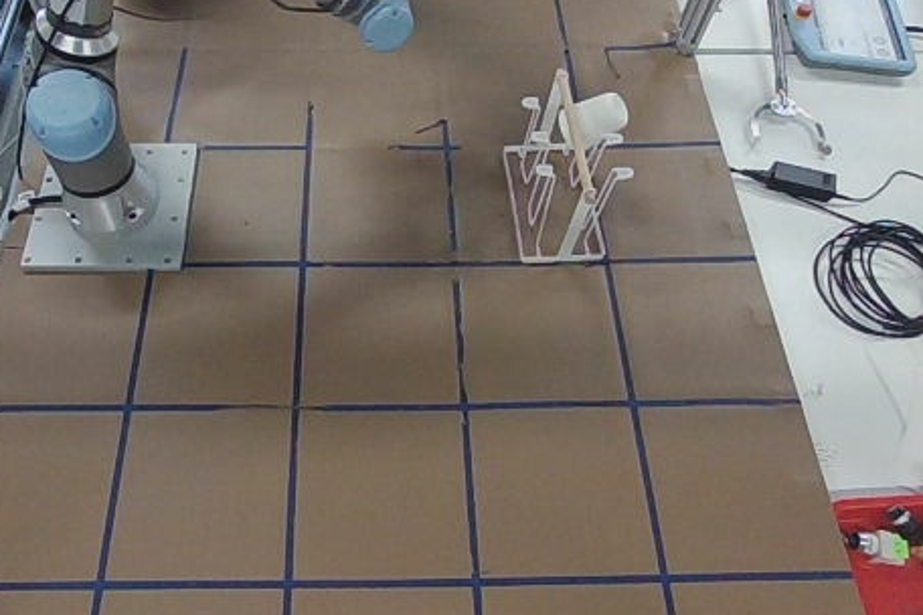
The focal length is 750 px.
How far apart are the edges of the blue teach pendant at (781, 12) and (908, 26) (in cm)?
24.6
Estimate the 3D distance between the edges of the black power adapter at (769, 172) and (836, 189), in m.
0.118
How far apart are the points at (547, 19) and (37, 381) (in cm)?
112.3
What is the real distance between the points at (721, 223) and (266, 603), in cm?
90.2
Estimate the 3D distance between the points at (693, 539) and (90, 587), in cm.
77.3
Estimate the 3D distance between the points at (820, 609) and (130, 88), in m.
1.341
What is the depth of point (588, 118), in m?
1.136
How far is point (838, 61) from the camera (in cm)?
146.0
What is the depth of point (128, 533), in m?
0.978
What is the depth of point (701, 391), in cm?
106.6
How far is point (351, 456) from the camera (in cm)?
102.7
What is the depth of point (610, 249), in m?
1.182
